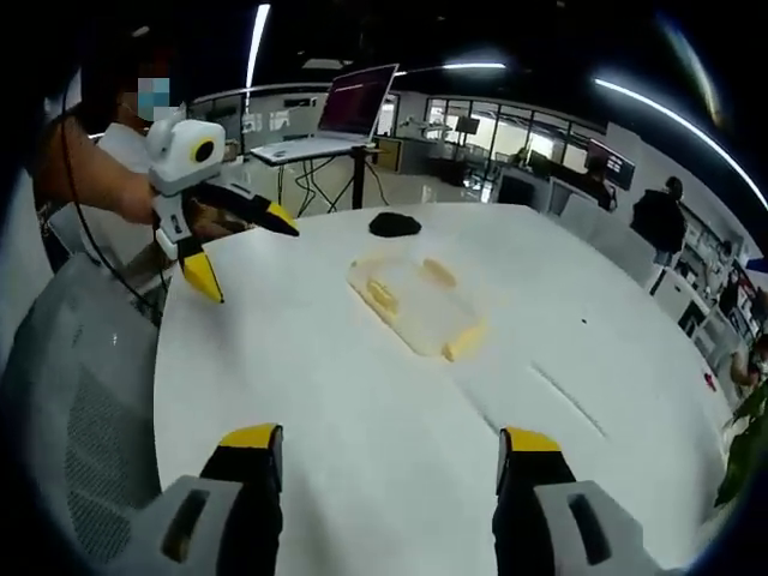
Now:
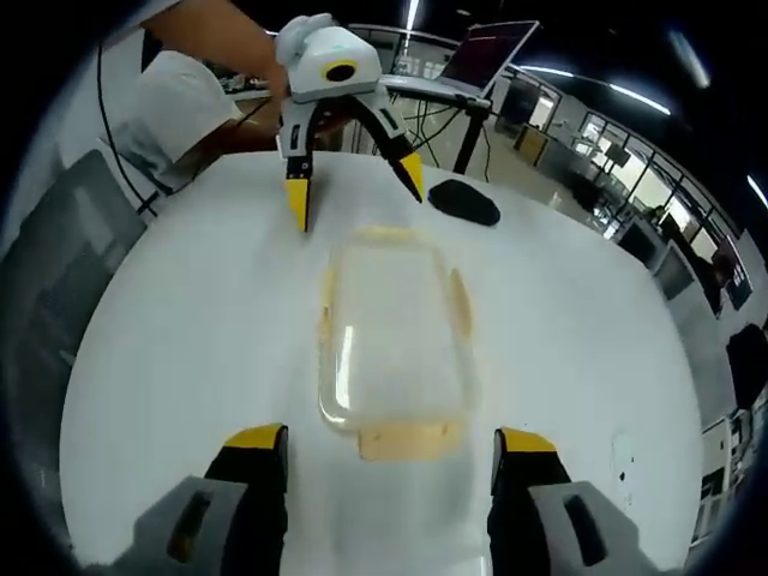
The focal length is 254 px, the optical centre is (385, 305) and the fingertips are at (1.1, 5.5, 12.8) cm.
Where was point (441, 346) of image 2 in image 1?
[441, 302]
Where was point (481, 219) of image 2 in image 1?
[410, 231]
